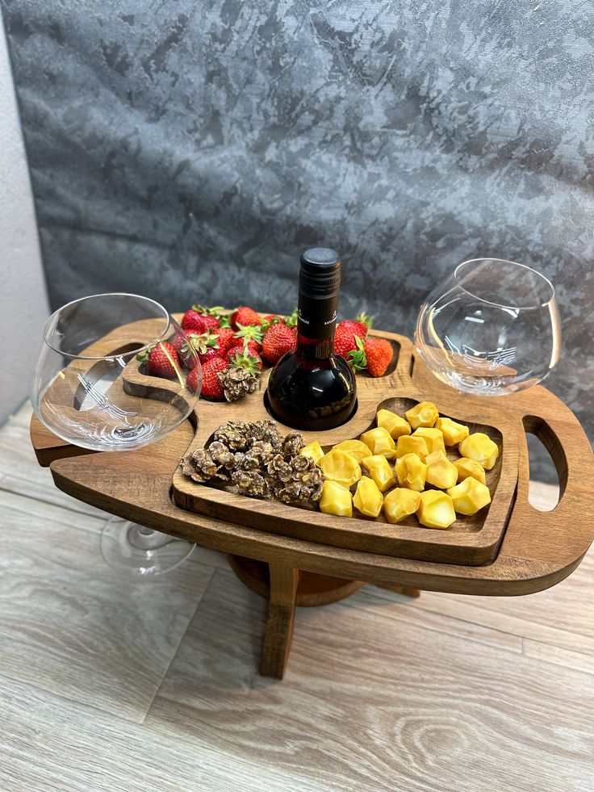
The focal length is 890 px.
**Question:** Could you estimate how far the dark red wine bottle at (313, 358) is from the camera (m)? No need to be exact. Digits only.
**Answer:** 0.72

**Question:** At what distance from the camera does the wooden serving tray at (368, 530) appear (m)? No need to be exact. Digits only.
**Answer:** 0.66

**Question:** Tell me the actual length of the wooden serving tray at (368, 530). Measure in m. No need to be exact. Digits only.
**Answer:** 0.26

**Question:** Say how far the dark red wine bottle at (313, 358) is from the wooden serving tray at (368, 530). Measure in m. No need to be exact. Digits only.
**Answer:** 0.15

